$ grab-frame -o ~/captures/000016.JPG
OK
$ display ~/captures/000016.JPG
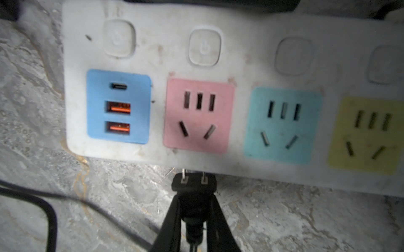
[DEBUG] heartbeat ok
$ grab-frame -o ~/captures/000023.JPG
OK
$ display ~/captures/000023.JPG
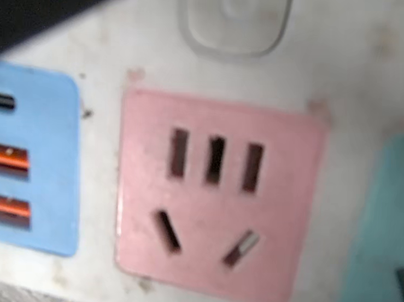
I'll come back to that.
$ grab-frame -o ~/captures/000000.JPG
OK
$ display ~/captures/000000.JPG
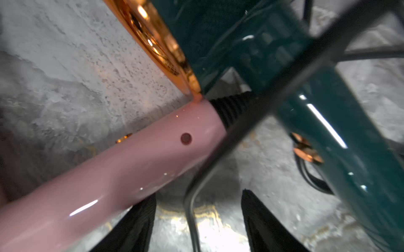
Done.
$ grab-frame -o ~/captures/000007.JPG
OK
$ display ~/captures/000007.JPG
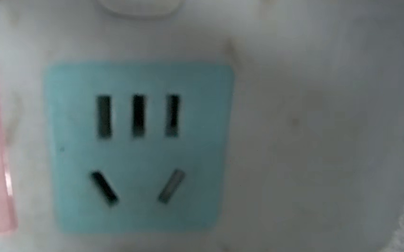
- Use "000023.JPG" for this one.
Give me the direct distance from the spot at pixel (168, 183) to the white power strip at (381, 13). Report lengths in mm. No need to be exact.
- 41mm
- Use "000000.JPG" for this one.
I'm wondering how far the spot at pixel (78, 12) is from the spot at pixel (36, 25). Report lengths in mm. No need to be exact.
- 32mm
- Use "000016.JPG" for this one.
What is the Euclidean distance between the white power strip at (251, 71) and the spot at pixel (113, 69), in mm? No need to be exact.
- 72mm
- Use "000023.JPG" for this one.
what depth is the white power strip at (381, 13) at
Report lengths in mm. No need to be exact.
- 55mm
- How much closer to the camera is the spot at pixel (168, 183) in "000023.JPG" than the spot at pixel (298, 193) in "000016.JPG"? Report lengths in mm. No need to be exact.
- 46mm
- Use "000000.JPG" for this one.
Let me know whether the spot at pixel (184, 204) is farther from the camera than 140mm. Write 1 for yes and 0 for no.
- 0
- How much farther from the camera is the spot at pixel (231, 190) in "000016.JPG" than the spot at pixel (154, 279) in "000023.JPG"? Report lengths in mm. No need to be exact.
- 45mm
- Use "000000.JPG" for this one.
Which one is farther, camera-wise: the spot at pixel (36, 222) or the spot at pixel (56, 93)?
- the spot at pixel (56, 93)
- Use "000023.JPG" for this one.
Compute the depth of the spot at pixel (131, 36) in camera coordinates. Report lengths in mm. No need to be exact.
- 60mm
